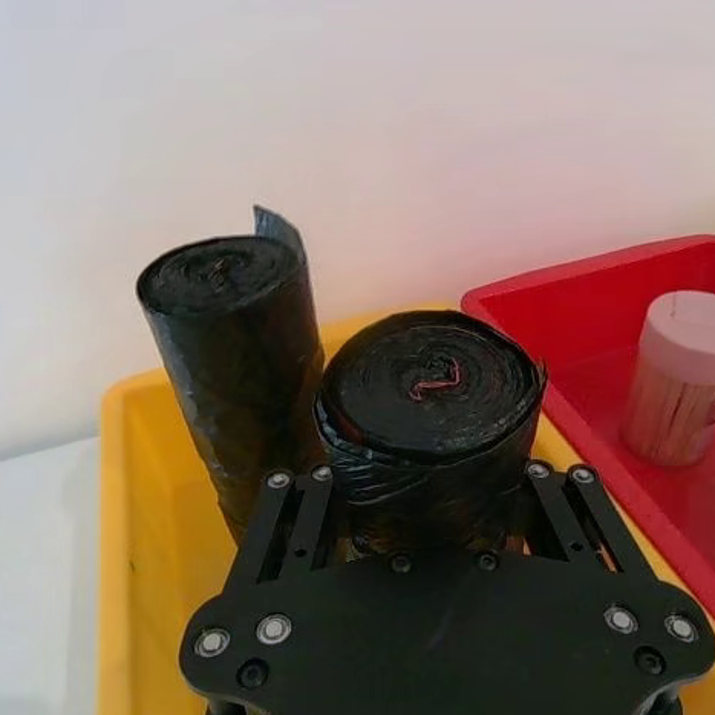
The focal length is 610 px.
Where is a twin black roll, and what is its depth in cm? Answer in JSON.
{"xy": [228, 345], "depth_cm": 17.5}
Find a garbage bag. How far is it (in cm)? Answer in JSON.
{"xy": [427, 391], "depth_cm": 13.9}
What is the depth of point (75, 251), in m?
0.325
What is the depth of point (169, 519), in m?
0.319
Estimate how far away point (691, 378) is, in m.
0.305
